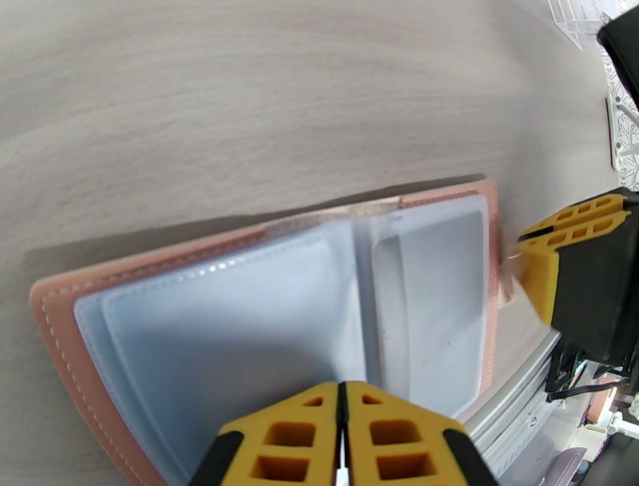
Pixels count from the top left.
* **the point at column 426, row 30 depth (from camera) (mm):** 108
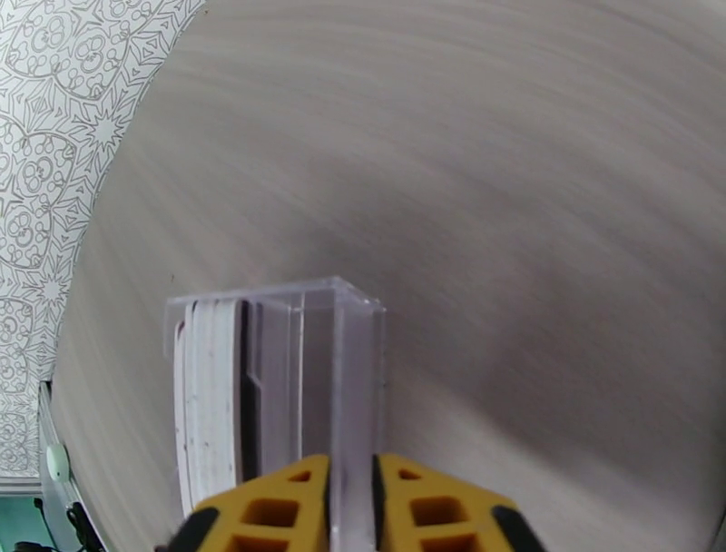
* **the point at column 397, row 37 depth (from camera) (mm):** 157
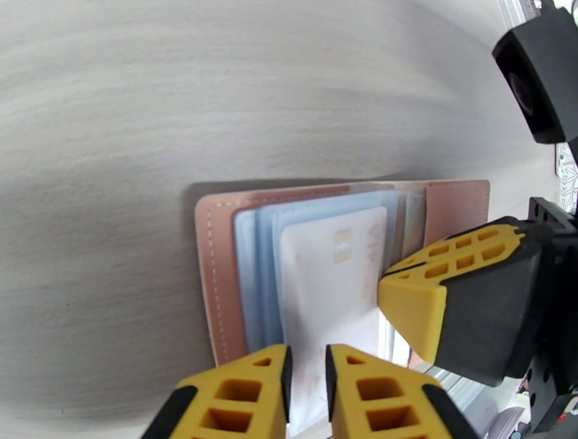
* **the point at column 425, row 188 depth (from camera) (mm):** 132
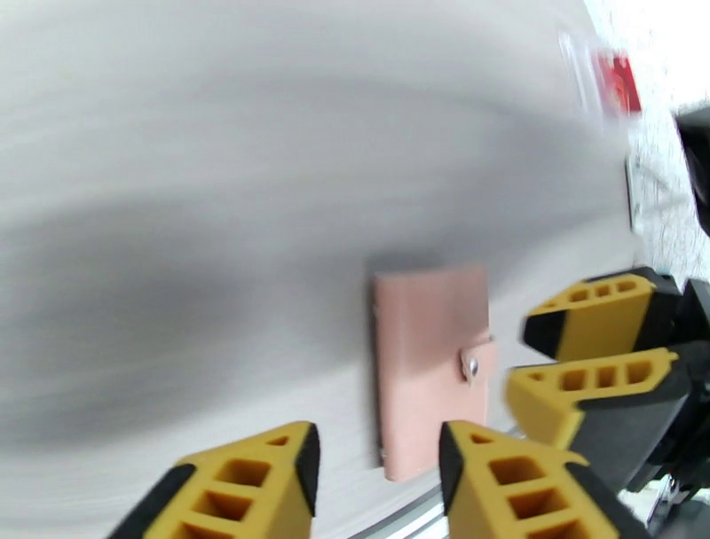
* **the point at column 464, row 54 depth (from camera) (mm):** 231
